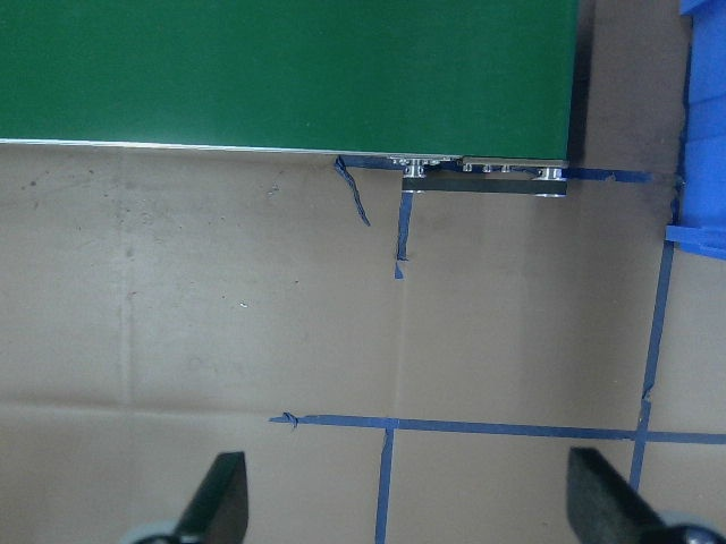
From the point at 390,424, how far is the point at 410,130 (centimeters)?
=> 27 cm
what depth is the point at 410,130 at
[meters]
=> 0.39 m
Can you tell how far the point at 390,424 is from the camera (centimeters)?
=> 49 cm
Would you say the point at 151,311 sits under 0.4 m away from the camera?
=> No
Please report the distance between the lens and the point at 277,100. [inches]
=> 15 in
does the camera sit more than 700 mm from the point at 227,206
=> No
